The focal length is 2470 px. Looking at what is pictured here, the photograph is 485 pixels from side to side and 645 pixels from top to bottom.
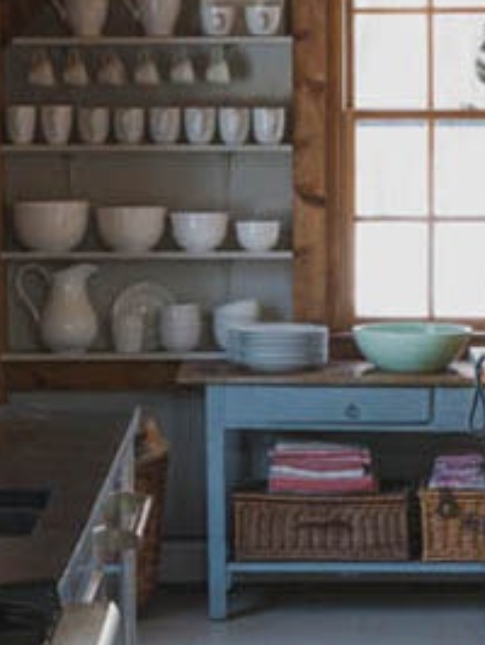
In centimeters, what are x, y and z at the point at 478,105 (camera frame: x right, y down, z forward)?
(83, -76, 871)

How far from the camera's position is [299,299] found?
860 cm

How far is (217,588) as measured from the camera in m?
8.05

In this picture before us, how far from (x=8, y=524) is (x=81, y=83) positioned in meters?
4.22

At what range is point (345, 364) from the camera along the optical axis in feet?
27.5

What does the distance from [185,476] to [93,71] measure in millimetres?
1454

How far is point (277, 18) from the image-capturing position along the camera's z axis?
8.44m

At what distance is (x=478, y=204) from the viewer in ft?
28.6

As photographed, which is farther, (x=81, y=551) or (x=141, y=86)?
(x=141, y=86)

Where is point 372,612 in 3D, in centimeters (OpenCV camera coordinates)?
(43, 97, 823)

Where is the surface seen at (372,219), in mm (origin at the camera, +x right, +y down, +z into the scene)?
(458, -363, 8711)

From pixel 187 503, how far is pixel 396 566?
1.04 m

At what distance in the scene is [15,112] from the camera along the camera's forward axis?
848 centimetres

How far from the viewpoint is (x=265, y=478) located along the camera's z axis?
8.56 m

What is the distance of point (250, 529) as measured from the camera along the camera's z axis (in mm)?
8027

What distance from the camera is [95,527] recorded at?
4496 millimetres

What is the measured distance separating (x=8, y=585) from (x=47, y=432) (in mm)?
1800

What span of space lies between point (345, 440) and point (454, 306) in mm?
619

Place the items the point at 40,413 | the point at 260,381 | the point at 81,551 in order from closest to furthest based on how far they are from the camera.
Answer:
the point at 81,551
the point at 40,413
the point at 260,381

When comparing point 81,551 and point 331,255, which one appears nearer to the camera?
point 81,551

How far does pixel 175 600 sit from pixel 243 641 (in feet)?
2.17

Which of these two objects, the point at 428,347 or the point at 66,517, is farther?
the point at 428,347

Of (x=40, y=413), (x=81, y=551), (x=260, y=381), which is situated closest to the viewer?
(x=81, y=551)
